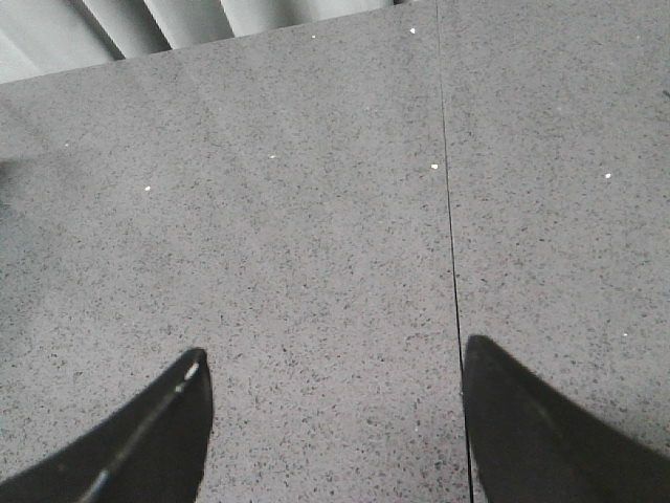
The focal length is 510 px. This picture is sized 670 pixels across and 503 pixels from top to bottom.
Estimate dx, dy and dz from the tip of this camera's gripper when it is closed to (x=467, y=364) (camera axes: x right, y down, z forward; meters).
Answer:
(0.025, -0.006, -0.008)

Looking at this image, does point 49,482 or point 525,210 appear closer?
point 49,482

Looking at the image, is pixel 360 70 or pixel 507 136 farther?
pixel 360 70

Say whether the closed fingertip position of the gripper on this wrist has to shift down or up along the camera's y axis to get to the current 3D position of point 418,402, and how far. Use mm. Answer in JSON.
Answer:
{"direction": "down", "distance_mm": 68}

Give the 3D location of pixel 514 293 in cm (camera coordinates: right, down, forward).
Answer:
(12.0, 3.6, 33.9)

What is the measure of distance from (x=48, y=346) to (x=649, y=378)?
0.422 m

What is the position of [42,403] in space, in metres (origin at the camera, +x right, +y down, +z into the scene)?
(-0.214, 0.121, 0.385)

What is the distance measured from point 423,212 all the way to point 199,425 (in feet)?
1.033

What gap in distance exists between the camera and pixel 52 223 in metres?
0.499

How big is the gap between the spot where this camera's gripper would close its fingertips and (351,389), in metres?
0.224

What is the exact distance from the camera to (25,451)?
36.6cm

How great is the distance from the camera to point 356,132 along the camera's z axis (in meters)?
0.464

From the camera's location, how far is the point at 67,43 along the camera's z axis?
629 millimetres

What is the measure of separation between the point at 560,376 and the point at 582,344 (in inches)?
0.98

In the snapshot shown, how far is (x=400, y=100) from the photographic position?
1.551 ft

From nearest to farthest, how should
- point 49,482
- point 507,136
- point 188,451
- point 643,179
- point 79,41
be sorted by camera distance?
1. point 49,482
2. point 188,451
3. point 643,179
4. point 507,136
5. point 79,41

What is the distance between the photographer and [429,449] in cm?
29.9

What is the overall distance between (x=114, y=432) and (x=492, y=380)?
64 millimetres

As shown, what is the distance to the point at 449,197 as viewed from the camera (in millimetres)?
397

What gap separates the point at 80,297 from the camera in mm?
436

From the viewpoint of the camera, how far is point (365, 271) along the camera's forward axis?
0.378 metres

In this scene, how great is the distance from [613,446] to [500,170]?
1.148ft

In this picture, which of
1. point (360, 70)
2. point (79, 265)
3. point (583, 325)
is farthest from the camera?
point (360, 70)

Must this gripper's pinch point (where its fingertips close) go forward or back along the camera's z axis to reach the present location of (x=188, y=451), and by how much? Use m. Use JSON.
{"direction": "back", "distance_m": 0.021}

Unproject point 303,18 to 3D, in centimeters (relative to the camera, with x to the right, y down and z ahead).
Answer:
(-3.3, -25.7, 60.3)

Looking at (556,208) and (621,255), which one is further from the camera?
(556,208)

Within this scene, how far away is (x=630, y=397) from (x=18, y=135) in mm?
648
